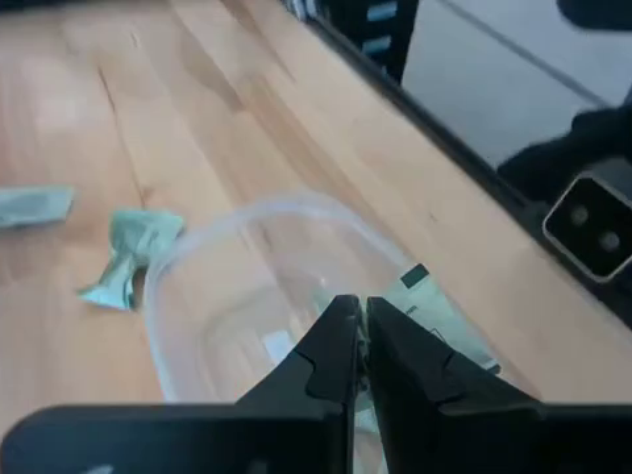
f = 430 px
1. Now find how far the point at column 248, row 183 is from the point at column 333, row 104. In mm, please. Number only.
100
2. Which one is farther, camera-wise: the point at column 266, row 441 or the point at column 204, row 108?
point at column 204, row 108
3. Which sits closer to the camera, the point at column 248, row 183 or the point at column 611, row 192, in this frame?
point at column 611, row 192
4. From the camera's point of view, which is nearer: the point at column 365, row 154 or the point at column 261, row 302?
point at column 261, row 302
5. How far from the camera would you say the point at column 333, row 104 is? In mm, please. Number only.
312
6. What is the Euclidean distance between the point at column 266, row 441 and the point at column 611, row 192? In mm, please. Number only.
211
